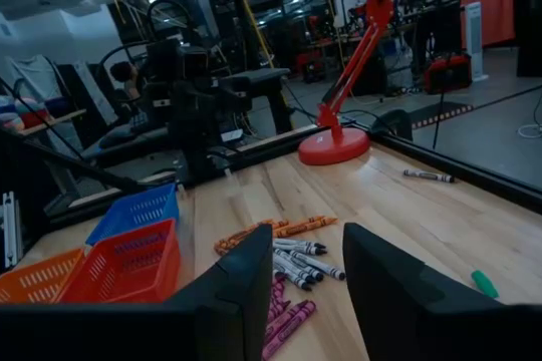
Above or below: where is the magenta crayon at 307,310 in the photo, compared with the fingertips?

below

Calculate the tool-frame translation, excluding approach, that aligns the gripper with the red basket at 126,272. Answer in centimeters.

22.1 cm to the left, 21.7 cm down

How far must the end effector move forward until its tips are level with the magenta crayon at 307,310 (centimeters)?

~14.8 cm

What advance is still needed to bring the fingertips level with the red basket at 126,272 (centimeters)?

~27.8 cm

